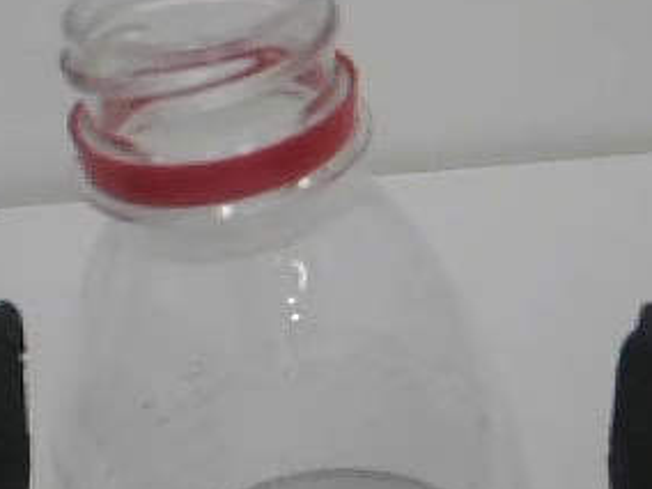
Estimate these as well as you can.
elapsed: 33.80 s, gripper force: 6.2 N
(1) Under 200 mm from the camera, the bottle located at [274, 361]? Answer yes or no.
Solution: No
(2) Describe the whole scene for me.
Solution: A clear, uncapped plastic bottle with a red ring around its neck fills most of the view. It's set against a plain white and light grey background. Dark gripper fingers show at the left and right edges.
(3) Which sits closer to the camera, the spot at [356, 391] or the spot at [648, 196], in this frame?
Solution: spot at [356, 391]
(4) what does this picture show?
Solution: A close-up of a clear open bottle with a red band on its neck, between two dark gripper fingers.
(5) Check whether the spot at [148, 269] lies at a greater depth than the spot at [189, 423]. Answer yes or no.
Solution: Yes
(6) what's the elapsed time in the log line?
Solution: 33.80 s
